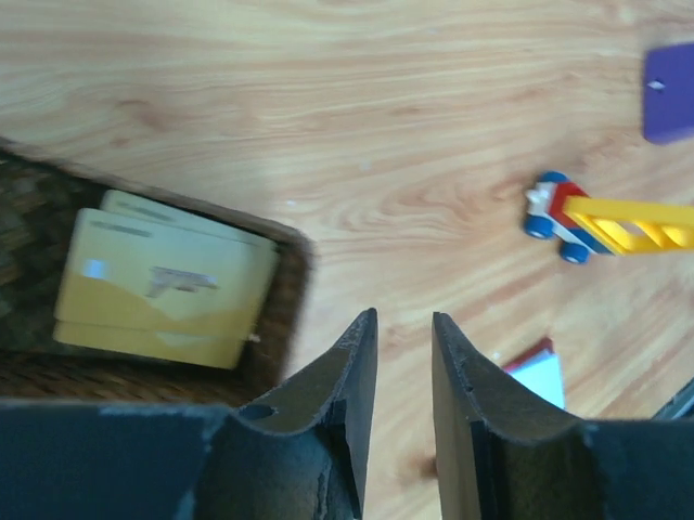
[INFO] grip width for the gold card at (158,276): 5.3 cm
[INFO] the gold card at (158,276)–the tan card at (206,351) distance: 4.8 cm
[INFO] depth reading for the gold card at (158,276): 23.8 cm
